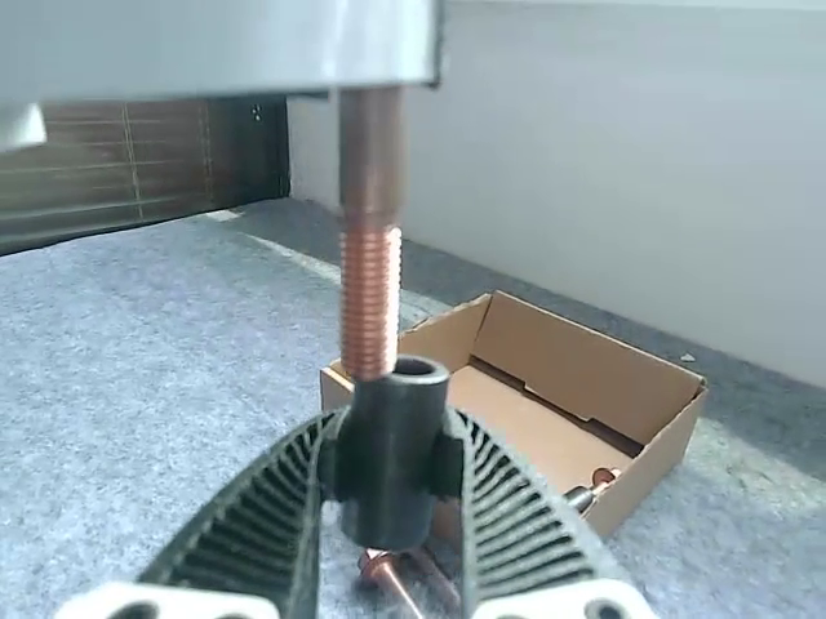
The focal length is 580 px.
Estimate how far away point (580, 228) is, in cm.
50.8
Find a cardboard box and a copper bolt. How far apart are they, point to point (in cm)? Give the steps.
Cardboard box: at (572, 396), depth ~ 36.5 cm
Copper bolt: at (371, 141), depth ~ 8.1 cm
Gap in the image plane ~ 12.6 cm
Depth gap = 36.5 - 8.1 = 28.4 cm
Total distance = sqrt(gap in the image plane**2 + depth gap**2) = sqrt(12.6**2 + 28.4**2) = 31.1 cm
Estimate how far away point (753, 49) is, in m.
0.382
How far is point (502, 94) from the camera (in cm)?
51.9
